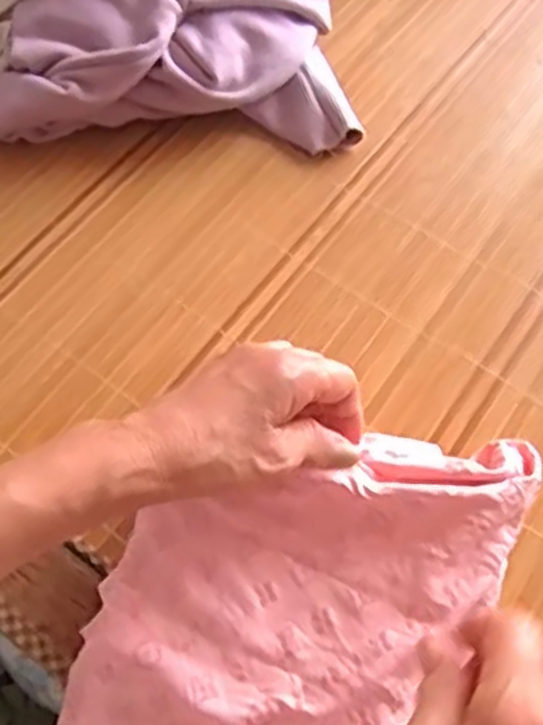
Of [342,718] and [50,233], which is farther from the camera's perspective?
[50,233]

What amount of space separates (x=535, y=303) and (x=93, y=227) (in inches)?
12.43

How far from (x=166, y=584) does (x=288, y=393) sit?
134mm

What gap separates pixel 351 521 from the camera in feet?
1.433

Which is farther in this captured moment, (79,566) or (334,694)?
(79,566)

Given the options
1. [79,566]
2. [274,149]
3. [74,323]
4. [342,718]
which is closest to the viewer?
[342,718]

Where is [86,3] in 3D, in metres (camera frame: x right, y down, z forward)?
(-0.140, -0.271, 0.603)

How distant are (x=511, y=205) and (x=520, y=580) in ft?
0.896

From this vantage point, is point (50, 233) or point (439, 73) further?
point (439, 73)

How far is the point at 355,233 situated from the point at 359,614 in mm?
270

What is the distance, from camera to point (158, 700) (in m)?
0.422

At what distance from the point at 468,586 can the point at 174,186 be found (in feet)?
1.147

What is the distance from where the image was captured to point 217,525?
453 millimetres

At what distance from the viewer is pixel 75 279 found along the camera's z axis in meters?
0.566

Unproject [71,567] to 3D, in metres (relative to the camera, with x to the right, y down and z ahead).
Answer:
(-0.115, 0.117, 0.476)

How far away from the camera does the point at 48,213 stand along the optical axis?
23.54 inches

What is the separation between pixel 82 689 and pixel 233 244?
0.303 meters

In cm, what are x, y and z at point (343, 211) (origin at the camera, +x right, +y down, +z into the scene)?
(5.2, -11.1, 59.2)

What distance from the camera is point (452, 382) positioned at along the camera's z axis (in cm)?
53.1

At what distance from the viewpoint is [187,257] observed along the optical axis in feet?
1.880

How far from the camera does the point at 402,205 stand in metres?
0.596

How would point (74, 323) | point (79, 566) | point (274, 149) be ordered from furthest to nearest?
1. point (274, 149)
2. point (74, 323)
3. point (79, 566)

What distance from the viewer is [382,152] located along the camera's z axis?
2.028 ft
